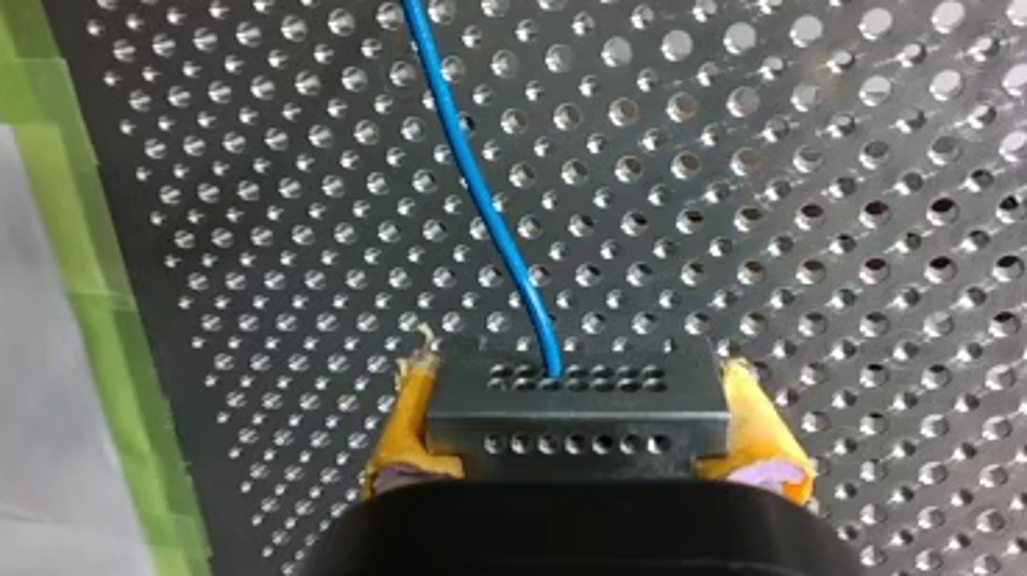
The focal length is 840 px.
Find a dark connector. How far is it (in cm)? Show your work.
Position in the image: (577, 393)
Opposite edges: (427, 408), (728, 411)
Size in the image = √((728 − 427)² + (411 − 408)²) = 301 px
Real size ≈ 4.0 cm
Distance from the camera = focal length × real size ÷ size in the image = 840 × 4.0 ÷ 301 = 11.2 cm
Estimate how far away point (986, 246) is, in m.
0.269
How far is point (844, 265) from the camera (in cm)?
28.5
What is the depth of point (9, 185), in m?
0.383
